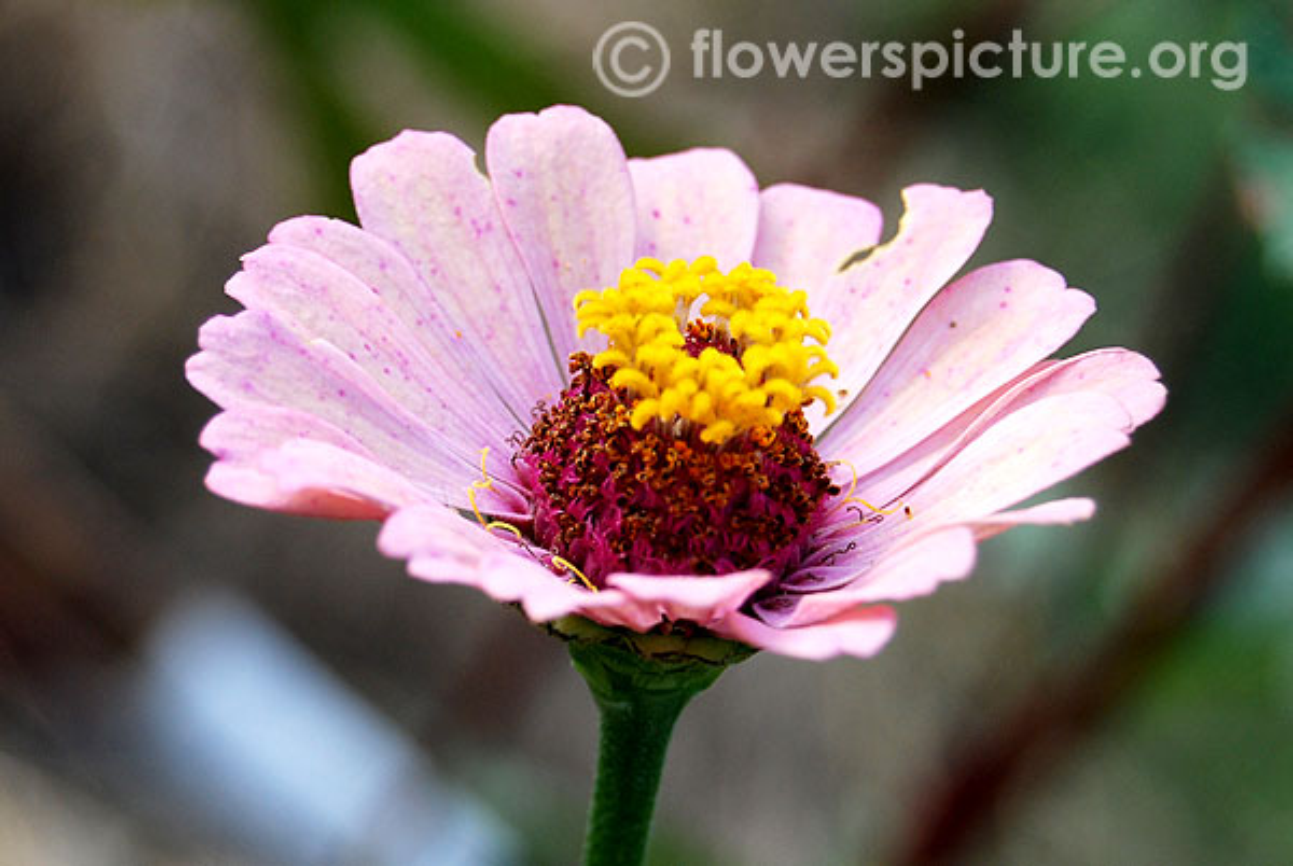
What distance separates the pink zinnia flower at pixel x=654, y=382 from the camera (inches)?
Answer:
5.4 in.
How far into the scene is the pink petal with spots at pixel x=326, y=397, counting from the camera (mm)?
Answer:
132 mm.
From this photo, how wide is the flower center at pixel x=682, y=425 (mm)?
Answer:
18 mm.
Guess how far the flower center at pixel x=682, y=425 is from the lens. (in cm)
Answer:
13.9 cm.
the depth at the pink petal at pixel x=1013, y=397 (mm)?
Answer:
136 mm.
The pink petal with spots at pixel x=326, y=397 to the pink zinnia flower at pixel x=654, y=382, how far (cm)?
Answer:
2.0 cm.
